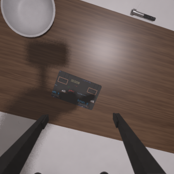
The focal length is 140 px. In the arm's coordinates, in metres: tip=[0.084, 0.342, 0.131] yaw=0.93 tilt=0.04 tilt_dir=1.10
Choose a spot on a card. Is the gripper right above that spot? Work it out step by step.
Card: pixel (76, 90)
Where the gripper would land: (81, 92)
Offset right in the image ≈ -0.009 m
Offset up in the image ≈ 0.006 m
Image right, in the arm's axes = (cos(yaw), sin(yaw)) = (cos(0.93), sin(0.93)) = (0.598, 0.802)
Image up, in the arm's axes = (-sin(yaw), cos(yaw)) = (-0.802, 0.598)
Move = offset right × image right + offset up × image up = -0.009 × (0.598, 0.802) + 0.006 × (-0.802, 0.598) = (-0.010, -0.004) m
New position = tip + move = (0.084, 0.342) + (-0.010, -0.004) = (0.074, 0.338) m
Length of the move = √((-0.010)² + (-0.004)²) = 0.011 m
Lined up (within 0.02 m)? 0.011 < 0.02, so yes
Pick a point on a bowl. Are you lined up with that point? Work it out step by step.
Bowl: pixel (27, 7)
Where the gripper would land: (81, 92)
Offset right in the image ≈ -0.081 m
Offset up in the image ≈ 0.148 m
Image right, in the arm's axes = (cos(yaw), sin(yaw)) = (cos(0.93), sin(0.93)) = (0.598, 0.802)
Image up, in the arm's axes = (-sin(yaw), cos(yaw)) = (-0.802, 0.598)
Move = offset right × image right + offset up × image up = -0.081 × (0.598, 0.802) + 0.148 × (-0.802, 0.598) = (-0.167, 0.024) m
New position = tip + move = (0.084, 0.342) + (-0.167, 0.024) = (-0.083, 0.366) m
Length of the move = √((-0.167)² + 0.024²) = 0.169 m
Lined up (within 0.02 m)? 0.169 ≥ 0.02, so no
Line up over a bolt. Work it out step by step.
Bolt: pixel (142, 15)
Where the gripper would land: (81, 92)
Offset right in the image ≈ 0.108 m
Offset up in the image ≈ 0.132 m
Image right, in the arm's axes = (cos(yaw), sin(yaw)) = (cos(0.93), sin(0.93)) = (0.598, 0.802)
Image up, in the arm's axes = (-sin(yaw), cos(yaw)) = (-0.802, 0.598)
Move = offset right × image right + offset up × image up = 0.108 × (0.598, 0.802) + 0.132 × (-0.802, 0.598) = (-0.041, 0.166) m
New position = tip + move = (0.084, 0.342) + (-0.041, 0.166) = (0.043, 0.508) m
Length of the move = √((-0.041)² + 0.166²) = 0.171 m
Lined up before moving (within 0.02 m)? 0.171 ≥ 0.02, so no
